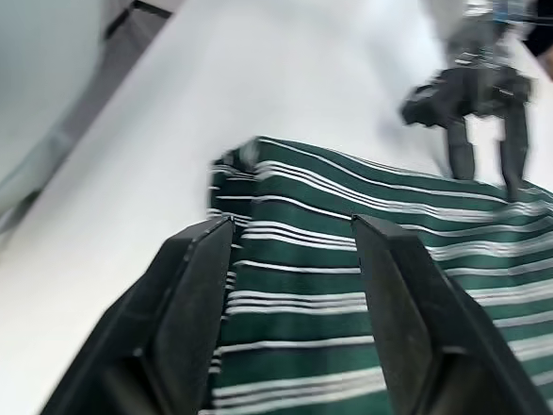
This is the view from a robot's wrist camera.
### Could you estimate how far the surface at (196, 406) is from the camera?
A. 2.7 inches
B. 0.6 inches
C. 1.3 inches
A.

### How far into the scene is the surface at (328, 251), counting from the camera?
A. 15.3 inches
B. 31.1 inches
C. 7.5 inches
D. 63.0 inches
C.

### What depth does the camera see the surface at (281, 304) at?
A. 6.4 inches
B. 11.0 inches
A.

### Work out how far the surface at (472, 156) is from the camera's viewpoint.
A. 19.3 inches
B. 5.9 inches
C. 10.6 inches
C.

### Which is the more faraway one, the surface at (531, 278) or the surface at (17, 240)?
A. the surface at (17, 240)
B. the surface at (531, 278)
B.

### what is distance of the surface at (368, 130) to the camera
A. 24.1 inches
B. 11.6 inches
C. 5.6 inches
B.

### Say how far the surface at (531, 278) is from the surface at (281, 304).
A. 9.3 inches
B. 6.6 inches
A.

